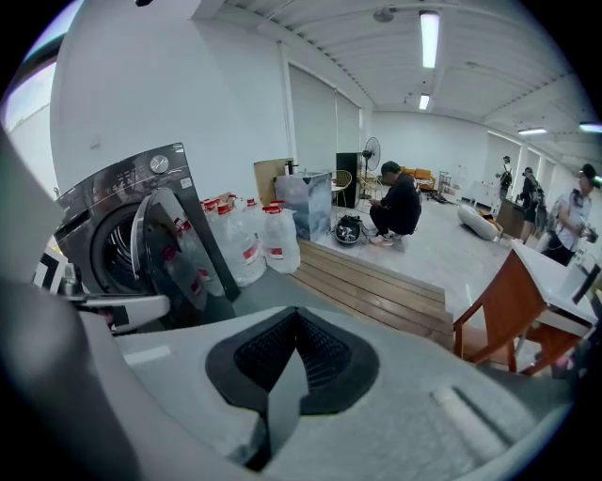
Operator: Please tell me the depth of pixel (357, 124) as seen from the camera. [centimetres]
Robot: The depth is 333.0 centimetres.
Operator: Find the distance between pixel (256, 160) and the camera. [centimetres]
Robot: The depth is 137.6 centimetres.
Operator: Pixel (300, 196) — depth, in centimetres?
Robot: About 144.0 centimetres.
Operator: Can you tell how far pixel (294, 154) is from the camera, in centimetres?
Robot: The camera is 173.0 centimetres from pixel (294, 154).
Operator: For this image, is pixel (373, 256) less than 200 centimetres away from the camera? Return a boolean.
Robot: true
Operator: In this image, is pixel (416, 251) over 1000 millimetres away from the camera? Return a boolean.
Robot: true
